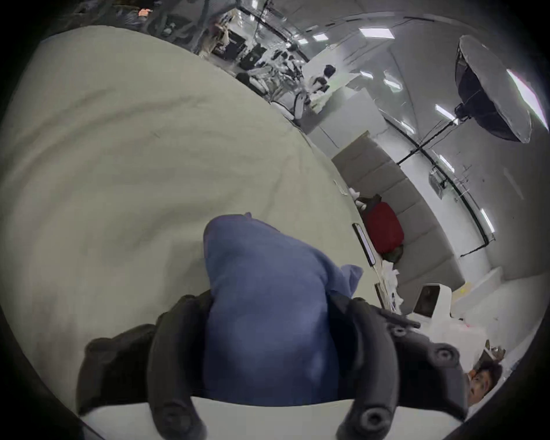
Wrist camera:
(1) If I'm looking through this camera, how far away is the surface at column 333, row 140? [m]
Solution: ~2.901m
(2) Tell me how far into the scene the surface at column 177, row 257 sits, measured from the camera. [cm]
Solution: ~9.5cm
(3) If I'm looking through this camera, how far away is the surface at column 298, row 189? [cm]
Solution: ~31.5cm
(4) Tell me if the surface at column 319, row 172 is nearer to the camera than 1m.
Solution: Yes
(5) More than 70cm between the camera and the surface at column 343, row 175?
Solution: Yes
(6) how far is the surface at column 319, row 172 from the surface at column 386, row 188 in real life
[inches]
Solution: ~20.0in
